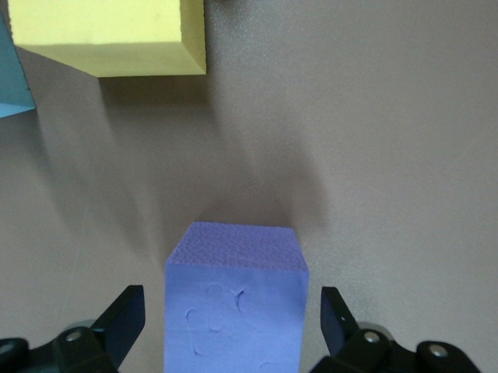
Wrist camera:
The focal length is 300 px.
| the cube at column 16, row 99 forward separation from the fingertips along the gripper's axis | 0.6 cm |
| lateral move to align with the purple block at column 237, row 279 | right by 0.5 cm |
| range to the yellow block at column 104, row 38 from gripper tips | 13.7 cm |
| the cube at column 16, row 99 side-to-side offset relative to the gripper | left by 11.6 cm |
